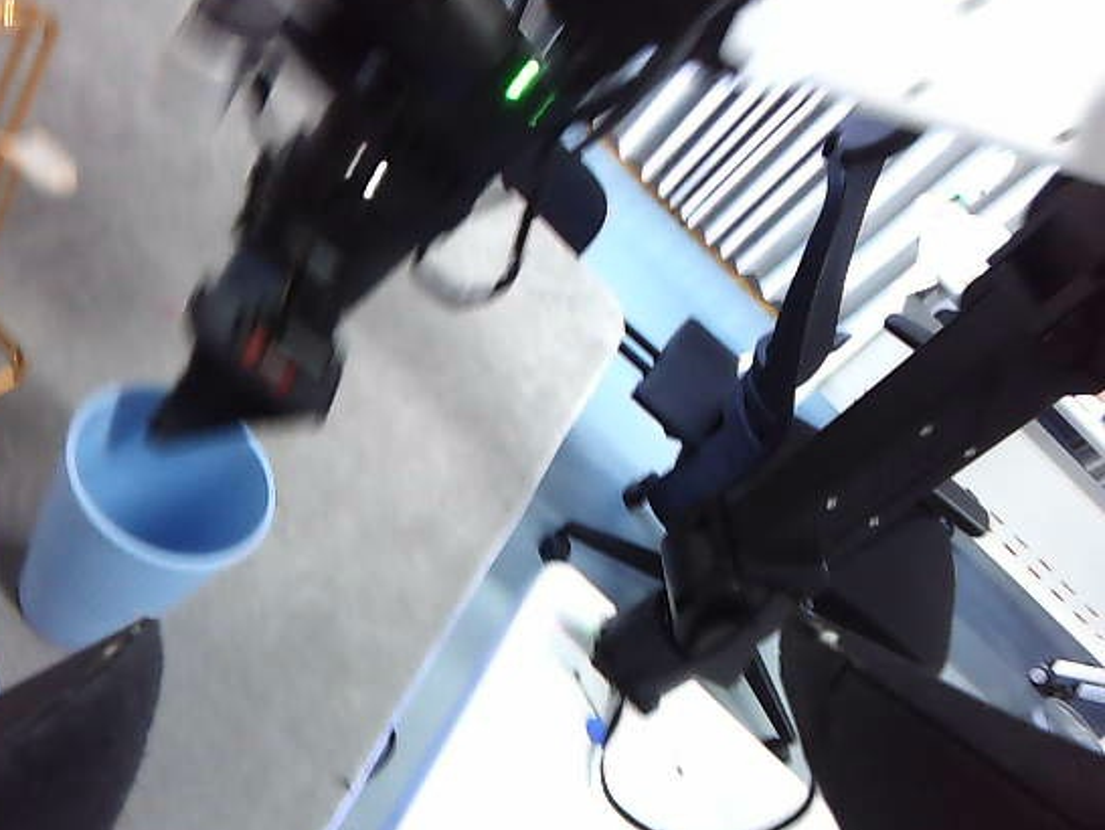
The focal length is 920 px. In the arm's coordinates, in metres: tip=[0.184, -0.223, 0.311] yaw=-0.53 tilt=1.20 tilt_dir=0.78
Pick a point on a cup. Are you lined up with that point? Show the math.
Cup: at (142, 521)
Spot straight below the gripper: below the image
Offset right in the image ≈ -0.010 m
Offset up in the image ≈ 0.197 m
Image right, in the arm's axes = (cos(yaw), sin(yaw)) = (cos(-0.53), sin(-0.53)) = (0.863, -0.506)
Image up, in the arm's axes = (-sin(yaw), cos(yaw)) = (0.506, 0.863)
Move = offset right × image right + offset up × image up = -0.010 × (0.863, -0.506) + 0.197 × (0.506, 0.863) = (0.091, 0.175) m
Target = tip + move = (0.184, -0.223) + (0.091, 0.175) = (0.275, -0.048) m
Length of the move = √(0.091² + 0.175²) = 0.197 m
Lined up (within 0.02 m)? 0.197 ≥ 0.02, so no
